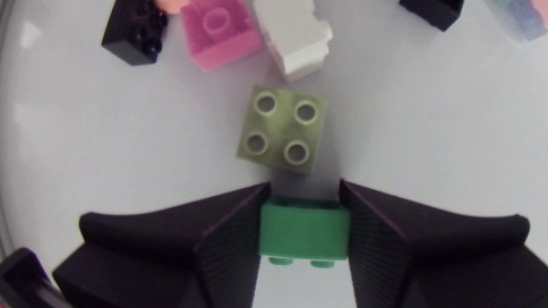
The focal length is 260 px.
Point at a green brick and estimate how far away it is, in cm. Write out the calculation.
Pixel: (276, 129)
Edges: (273, 167), (291, 92)
Size in the image = √((291 − 273)² + (167 − 92)²) = 77 px
True size ≈ 3.0 cm
Depth = focal length × true size ÷ size in the image = 260 × 3.0 ÷ 77 = 10.1 cm
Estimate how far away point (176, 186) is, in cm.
11.4
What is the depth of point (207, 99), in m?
0.12
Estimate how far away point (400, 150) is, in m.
0.12
